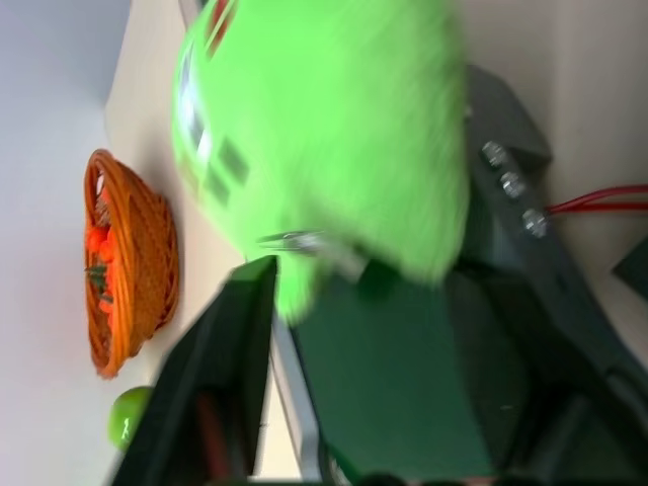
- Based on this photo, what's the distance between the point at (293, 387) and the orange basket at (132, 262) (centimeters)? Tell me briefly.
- Roughly 29.1 centimetres.
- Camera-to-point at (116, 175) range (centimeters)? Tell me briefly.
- It's about 39.3 centimetres away.
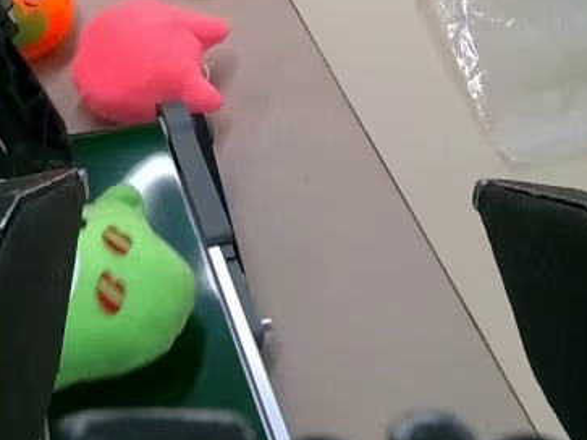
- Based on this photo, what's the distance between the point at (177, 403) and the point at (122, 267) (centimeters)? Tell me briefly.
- Roughly 6.0 centimetres.
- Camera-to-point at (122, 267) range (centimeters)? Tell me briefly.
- It's about 25.6 centimetres away.
